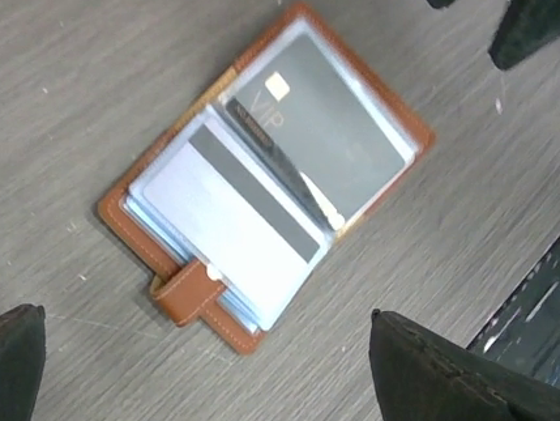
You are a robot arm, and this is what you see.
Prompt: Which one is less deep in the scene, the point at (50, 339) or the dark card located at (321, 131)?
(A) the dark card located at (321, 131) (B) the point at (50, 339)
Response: B

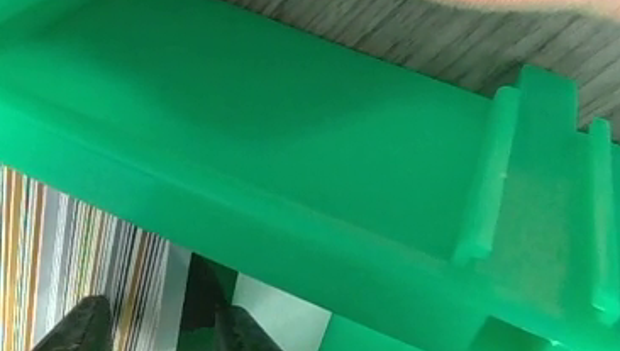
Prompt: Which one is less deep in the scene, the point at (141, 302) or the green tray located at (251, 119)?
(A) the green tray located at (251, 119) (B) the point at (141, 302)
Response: A

